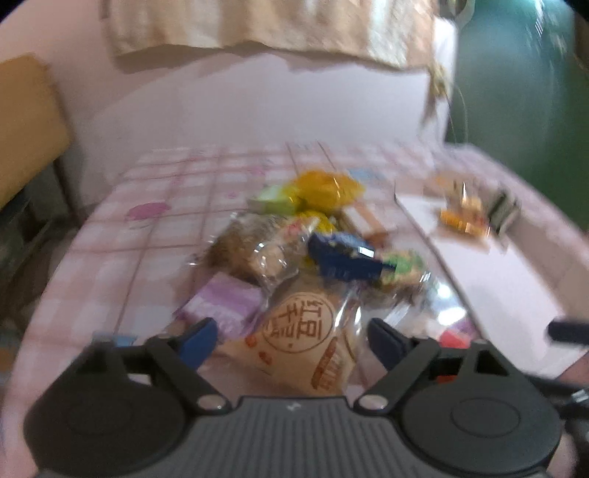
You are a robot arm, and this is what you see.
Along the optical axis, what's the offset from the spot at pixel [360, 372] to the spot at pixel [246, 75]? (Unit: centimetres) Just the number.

61.8

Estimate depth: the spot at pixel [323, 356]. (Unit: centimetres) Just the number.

14.3

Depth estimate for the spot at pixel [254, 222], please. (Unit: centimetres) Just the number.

23.6

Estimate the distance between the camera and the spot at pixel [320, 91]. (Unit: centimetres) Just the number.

88.0

